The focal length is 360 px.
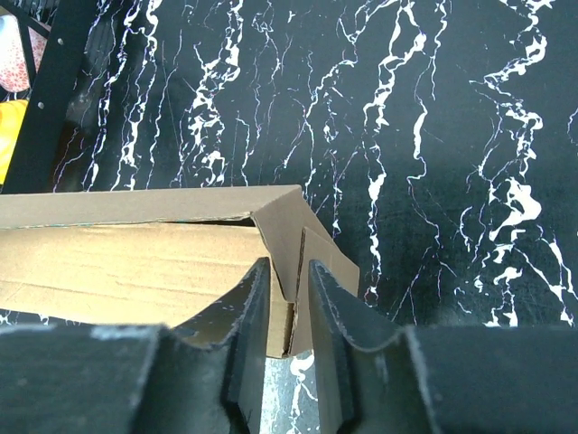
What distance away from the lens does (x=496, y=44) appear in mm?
340

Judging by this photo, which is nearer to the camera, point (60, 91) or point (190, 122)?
point (190, 122)

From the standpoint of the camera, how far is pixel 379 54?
1.235ft

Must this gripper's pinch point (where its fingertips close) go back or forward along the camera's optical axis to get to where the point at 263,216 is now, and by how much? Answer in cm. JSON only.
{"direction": "forward", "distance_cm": 2.0}

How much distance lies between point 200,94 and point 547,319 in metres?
0.430

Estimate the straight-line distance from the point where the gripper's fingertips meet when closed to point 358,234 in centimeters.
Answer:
20.1

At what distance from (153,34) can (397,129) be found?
0.374m

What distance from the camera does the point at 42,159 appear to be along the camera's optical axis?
1.494 feet

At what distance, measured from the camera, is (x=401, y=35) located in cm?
37.3

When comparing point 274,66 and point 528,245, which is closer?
point 528,245

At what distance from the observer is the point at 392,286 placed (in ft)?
1.047

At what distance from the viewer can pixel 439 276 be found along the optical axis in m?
0.309

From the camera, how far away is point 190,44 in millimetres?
467

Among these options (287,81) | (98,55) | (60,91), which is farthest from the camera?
(98,55)

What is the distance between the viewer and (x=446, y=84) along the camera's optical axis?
34.6cm

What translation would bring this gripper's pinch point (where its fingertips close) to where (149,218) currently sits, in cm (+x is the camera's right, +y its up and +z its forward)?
(-7.1, 2.1, 3.1)

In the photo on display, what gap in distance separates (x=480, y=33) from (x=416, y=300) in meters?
0.269

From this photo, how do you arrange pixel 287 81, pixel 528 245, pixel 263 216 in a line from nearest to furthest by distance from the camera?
pixel 263 216, pixel 528 245, pixel 287 81

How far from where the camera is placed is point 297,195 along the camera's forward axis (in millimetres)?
209

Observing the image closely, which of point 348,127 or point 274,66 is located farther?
point 274,66

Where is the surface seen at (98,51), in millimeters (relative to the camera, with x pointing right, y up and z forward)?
(-291, 255, 524)

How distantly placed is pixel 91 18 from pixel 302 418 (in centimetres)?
59.8

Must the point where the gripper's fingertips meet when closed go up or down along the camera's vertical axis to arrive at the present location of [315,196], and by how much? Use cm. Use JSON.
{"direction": "up", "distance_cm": 4.4}

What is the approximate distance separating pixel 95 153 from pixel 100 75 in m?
0.125

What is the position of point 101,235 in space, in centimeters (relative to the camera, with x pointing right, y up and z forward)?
(-12.3, -0.9, 22.6)

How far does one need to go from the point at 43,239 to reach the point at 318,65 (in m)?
0.316

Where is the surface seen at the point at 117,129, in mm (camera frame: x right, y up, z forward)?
(-236, 123, 473)
